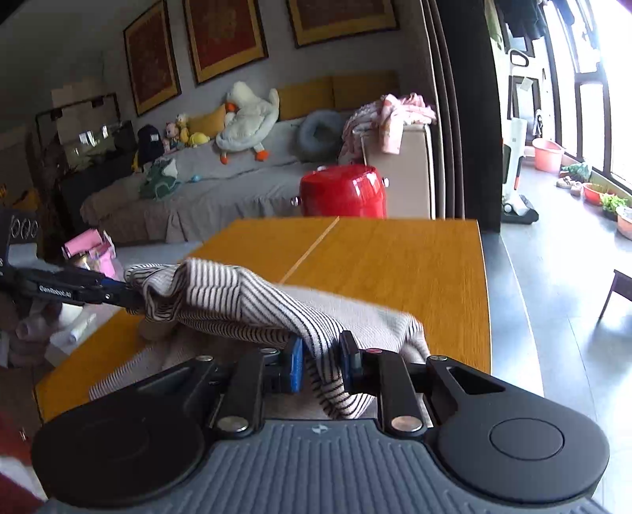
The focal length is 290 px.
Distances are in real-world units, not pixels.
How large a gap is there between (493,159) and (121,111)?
339.8 centimetres

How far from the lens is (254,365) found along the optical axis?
0.275 feet

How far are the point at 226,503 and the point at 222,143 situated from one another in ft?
6.86

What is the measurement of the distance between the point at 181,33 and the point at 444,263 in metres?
2.74

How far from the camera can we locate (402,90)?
4.878 ft

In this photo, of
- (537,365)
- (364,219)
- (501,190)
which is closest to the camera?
(364,219)

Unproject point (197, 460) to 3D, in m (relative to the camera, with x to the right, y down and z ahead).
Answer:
(-0.023, 0.037, 0.044)

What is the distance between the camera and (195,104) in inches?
79.85

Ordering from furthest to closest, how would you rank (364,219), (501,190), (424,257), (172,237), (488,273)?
(172,237)
(501,190)
(488,273)
(364,219)
(424,257)

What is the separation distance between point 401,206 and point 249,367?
1.04 meters

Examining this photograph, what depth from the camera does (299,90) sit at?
65.41 inches

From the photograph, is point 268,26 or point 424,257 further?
point 268,26

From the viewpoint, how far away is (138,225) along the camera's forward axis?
1.71 m

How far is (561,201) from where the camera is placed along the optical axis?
178.2cm

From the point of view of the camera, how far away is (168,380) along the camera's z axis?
0.07 m

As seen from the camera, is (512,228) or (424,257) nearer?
(424,257)

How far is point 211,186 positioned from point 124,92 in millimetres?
2015

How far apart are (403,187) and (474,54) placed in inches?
33.10

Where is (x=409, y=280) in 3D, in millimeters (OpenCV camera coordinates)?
(113, 16, 361)

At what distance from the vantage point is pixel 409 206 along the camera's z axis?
1.03 meters

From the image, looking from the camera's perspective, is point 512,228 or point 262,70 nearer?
point 512,228

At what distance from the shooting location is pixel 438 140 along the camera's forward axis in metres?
1.02

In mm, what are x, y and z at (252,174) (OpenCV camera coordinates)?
(-398, -550, 1637)
